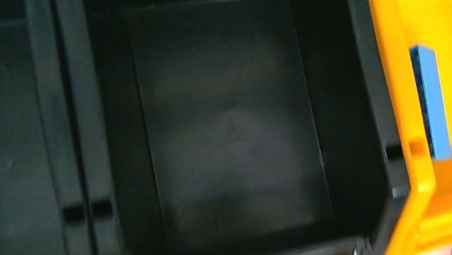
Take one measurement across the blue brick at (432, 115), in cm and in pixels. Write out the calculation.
Physical size ≈ 6.3 cm
Opposite edges: (421, 45), (440, 159)
Size in pixels = √((440 - 421)² + (159 - 45)²) = 116 px
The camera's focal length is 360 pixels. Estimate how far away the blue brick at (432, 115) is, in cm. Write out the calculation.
Distance from the camera = focal length · physical size / size in pixels = 360 · 6.3 / 116 = 19.6 cm
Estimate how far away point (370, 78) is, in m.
0.144
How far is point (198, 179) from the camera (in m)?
0.203
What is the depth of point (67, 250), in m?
0.122
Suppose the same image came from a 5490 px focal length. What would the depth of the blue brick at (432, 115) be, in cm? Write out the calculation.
Distance from the camera = focal length · physical size / size in pixels = 5490 · 6.3 / 116 = 298.2 cm
